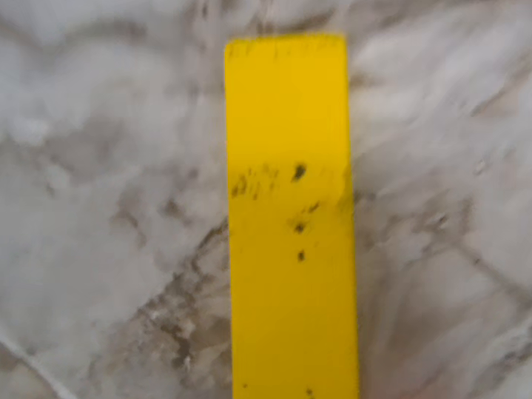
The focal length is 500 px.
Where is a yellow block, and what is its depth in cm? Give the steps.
Pixel: (288, 108)
Opposite edges: (229, 239), (353, 236)
Size in pixels = √((353 - 229)² + (239 - 236)²) = 124 px
True size ≈ 3.0 cm
Depth = focal length · true size / size in pixels = 500 · 3.0 / 124 = 12.1 cm
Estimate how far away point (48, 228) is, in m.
0.140
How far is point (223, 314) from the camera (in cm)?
13.7
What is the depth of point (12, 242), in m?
0.140
